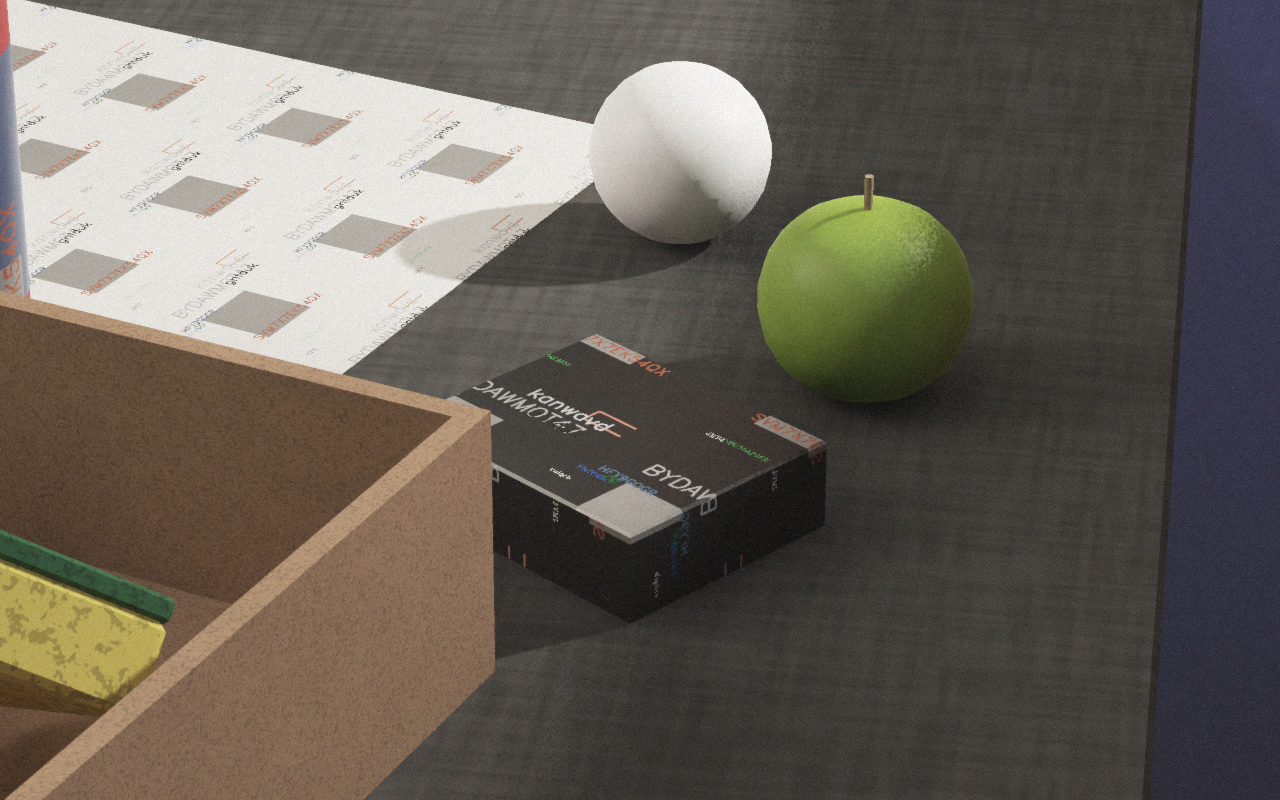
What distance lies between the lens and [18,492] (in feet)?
3.349

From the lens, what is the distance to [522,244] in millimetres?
1202

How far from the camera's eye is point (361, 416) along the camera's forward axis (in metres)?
0.955

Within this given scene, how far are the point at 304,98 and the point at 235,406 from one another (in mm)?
346

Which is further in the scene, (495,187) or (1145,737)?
(495,187)

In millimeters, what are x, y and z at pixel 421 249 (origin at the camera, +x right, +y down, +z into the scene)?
(-68, -47, 1198)

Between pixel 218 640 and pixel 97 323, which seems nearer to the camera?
pixel 218 640

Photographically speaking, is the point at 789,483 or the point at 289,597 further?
the point at 789,483

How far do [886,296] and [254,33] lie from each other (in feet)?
1.185

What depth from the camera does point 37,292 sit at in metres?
1.171

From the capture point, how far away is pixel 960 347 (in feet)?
3.606

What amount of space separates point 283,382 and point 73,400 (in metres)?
0.068

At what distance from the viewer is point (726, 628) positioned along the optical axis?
99.8cm

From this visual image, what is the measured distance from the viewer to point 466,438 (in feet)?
3.070

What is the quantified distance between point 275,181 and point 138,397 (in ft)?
0.872

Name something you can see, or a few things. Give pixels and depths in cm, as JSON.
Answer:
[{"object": "box", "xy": [639, 477], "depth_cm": 101.4}]

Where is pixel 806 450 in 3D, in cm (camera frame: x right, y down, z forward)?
(4.5, 1.4, 102.8)

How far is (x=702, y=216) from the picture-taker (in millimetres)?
1177
